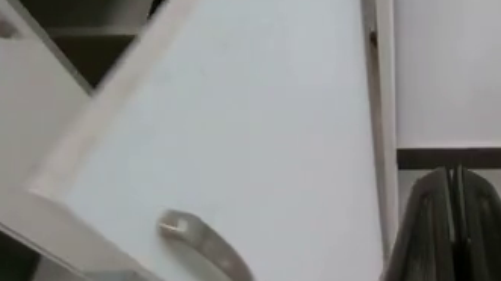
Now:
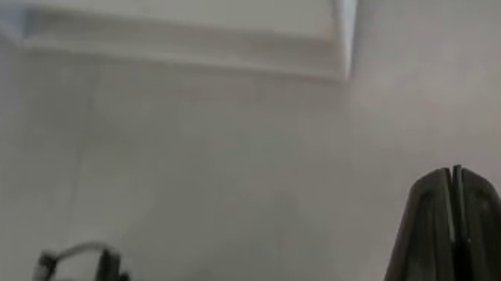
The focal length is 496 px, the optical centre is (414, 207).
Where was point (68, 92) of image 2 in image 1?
out of view
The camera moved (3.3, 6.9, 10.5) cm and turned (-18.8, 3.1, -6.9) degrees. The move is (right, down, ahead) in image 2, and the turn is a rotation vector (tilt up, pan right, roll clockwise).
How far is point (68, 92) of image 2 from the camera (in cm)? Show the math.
In image 1: out of view, so can't triangulate
Estimated depth: about 90.9 cm
